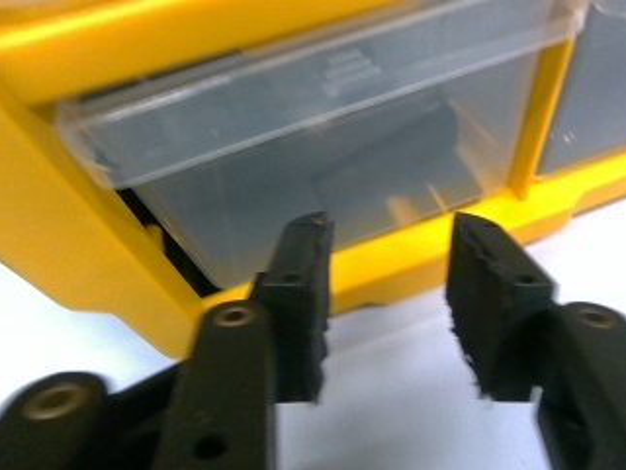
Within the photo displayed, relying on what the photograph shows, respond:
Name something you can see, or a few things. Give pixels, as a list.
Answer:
- clear drawer [327,159]

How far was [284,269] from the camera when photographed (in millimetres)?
83

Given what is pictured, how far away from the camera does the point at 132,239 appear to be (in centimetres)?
10.4

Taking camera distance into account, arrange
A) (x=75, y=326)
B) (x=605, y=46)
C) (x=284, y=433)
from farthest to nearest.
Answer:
(x=75, y=326), (x=284, y=433), (x=605, y=46)

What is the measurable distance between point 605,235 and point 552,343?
12.1 centimetres

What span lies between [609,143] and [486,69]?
76 millimetres

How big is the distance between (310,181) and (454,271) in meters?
0.046

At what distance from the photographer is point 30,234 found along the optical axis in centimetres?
9.1

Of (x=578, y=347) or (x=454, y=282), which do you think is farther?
(x=454, y=282)

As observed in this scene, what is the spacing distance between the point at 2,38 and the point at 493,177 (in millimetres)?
132

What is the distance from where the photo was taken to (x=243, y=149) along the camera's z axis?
104mm

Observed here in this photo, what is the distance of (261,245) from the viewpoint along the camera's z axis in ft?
0.438

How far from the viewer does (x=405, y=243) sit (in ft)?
0.482

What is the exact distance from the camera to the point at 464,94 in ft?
0.359

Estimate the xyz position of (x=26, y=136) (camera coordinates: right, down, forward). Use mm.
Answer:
(-49, -17, 77)

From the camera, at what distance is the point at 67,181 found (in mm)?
84

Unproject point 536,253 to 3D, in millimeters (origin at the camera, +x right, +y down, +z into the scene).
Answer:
(88, 7, 160)

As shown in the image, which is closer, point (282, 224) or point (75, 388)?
point (75, 388)
